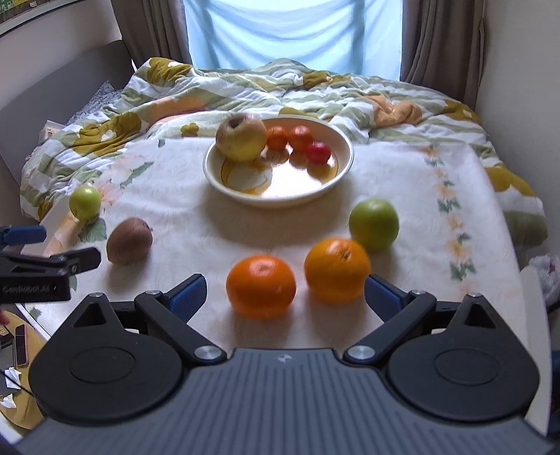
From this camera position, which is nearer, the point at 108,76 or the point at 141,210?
the point at 141,210

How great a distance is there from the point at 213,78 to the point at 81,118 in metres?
0.723

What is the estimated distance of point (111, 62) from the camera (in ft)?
3.771

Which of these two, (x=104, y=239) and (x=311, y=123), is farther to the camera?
(x=311, y=123)

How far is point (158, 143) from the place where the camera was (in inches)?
17.79

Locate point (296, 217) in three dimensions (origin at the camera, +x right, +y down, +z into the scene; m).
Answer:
(0.015, 0.003, 0.295)

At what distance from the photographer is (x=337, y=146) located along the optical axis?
0.354 meters

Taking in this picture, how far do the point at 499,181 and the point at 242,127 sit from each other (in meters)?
0.555

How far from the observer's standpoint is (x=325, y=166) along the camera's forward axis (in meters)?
0.345

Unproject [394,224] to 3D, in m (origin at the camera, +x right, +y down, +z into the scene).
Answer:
(0.106, 0.008, 0.233)

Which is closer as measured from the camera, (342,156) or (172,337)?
(172,337)

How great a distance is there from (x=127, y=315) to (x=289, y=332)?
0.157 m

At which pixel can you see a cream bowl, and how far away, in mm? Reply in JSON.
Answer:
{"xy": [296, 181], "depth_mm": 331}

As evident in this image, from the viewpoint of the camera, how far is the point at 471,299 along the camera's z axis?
7.4cm

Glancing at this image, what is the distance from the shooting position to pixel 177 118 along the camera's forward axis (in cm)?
82.9

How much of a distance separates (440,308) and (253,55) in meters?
1.673

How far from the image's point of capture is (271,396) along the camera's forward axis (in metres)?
0.043

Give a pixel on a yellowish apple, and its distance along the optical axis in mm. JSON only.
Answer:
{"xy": [242, 137], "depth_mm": 322}

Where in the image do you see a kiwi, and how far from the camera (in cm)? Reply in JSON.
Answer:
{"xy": [130, 240], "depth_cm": 24.5}

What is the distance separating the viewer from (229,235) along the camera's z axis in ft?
0.932
